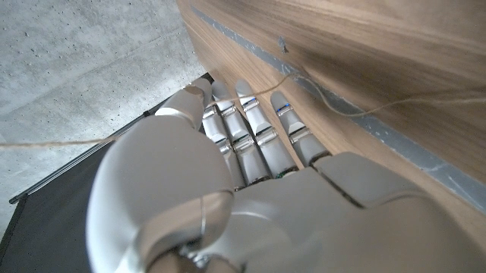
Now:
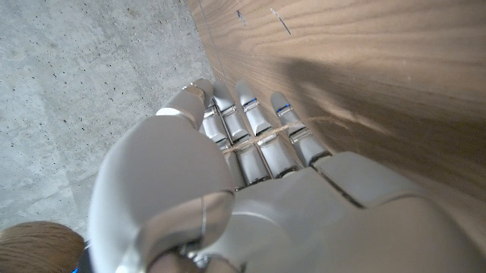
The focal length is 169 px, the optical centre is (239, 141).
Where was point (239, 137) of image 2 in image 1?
moved
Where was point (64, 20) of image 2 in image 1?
out of view
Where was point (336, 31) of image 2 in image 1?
out of view
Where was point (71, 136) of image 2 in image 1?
out of view
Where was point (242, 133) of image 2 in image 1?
moved
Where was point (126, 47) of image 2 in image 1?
out of view
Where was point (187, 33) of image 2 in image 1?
out of view
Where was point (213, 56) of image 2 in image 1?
out of view
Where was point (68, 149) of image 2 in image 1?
out of view
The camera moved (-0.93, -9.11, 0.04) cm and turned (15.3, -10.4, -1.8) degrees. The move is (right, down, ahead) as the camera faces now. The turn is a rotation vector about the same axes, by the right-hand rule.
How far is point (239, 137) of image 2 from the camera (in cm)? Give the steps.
In image 1: it moved, so can't triangulate
Depth by eye ≈ 12.2 cm
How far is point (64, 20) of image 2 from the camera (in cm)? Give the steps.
In image 1: out of view, so can't triangulate
Depth by eye ≈ 53.2 cm
